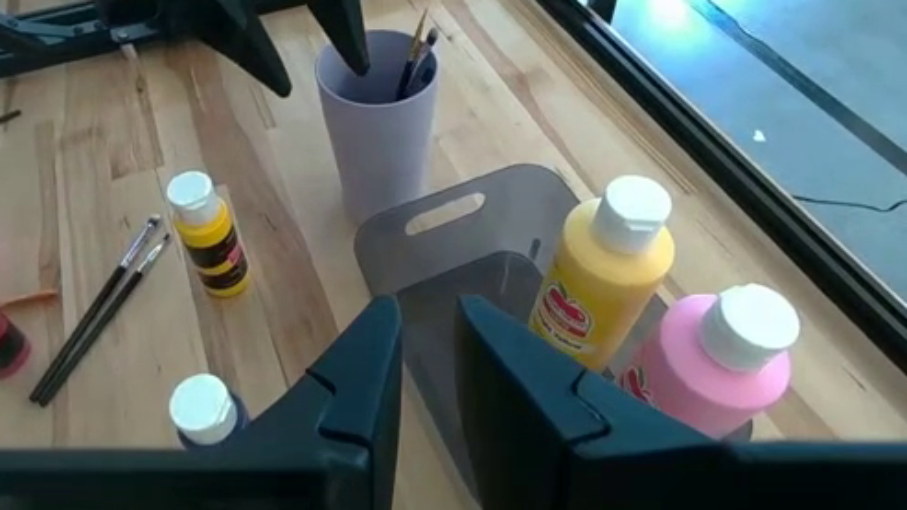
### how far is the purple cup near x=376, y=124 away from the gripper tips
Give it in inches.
9.9 inches

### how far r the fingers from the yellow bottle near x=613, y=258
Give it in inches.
6.8 inches

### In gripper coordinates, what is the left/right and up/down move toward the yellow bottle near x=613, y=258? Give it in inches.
3.5 inches to the right; 2.1 inches down

